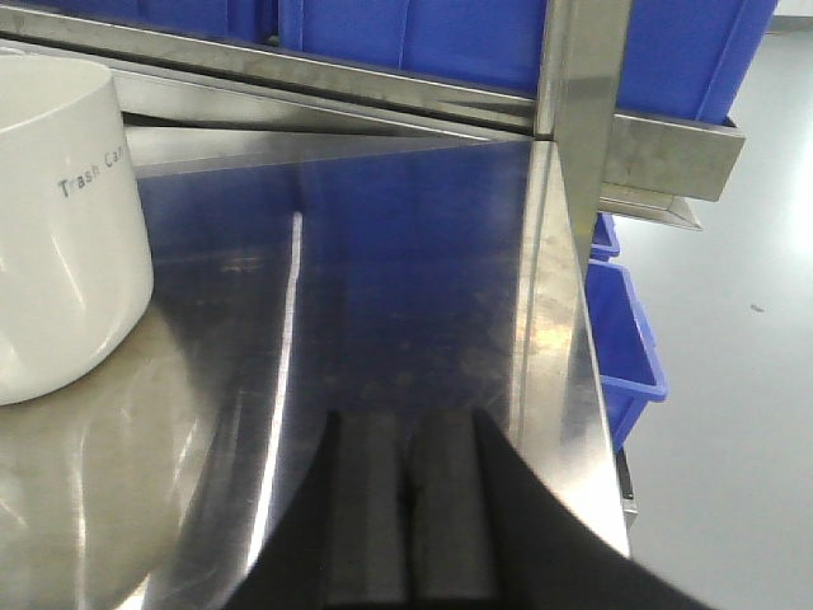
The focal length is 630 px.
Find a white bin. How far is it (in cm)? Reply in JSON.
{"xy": [57, 243], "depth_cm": 25.2}
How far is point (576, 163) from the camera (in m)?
0.582
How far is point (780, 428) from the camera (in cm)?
135.5
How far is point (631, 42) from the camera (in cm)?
57.0
